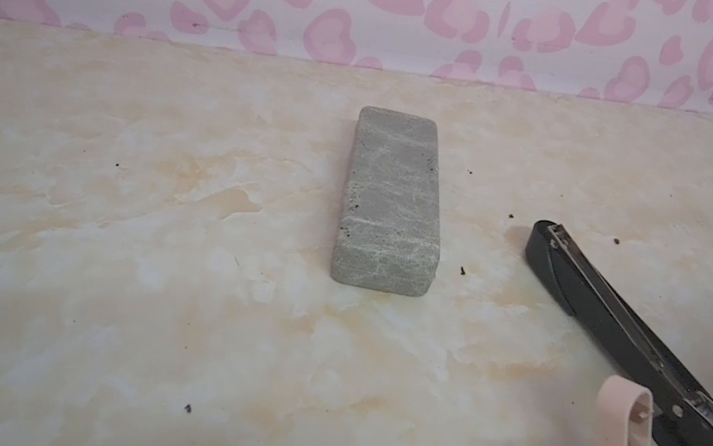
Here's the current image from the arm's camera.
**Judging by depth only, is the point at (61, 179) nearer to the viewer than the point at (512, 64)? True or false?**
True.

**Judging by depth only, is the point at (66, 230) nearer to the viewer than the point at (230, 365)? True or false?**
False.

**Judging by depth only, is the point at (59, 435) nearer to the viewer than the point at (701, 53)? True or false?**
True.

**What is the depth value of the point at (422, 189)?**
351 mm.

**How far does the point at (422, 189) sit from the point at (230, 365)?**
164 mm.

